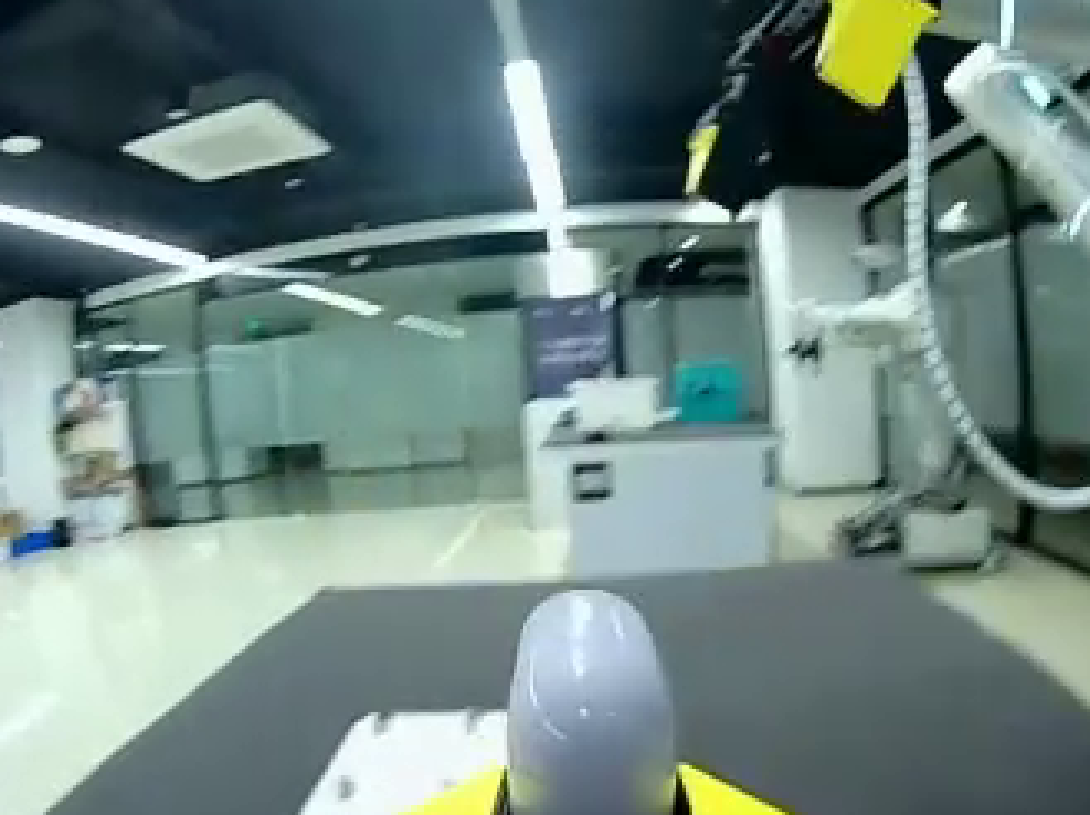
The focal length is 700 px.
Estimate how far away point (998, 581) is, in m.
2.728
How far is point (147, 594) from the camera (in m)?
3.178
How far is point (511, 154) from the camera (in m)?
4.387
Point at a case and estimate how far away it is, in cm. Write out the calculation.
Location: (594, 743)
Edge pixels: (508, 765), (677, 765)
Span in pixels = 677 - 508 = 169 px
Physical span ≈ 2.6 cm
Depth = focal length * physical span / span in pixels = 700 * 2.6 / 169 = 10.8 cm
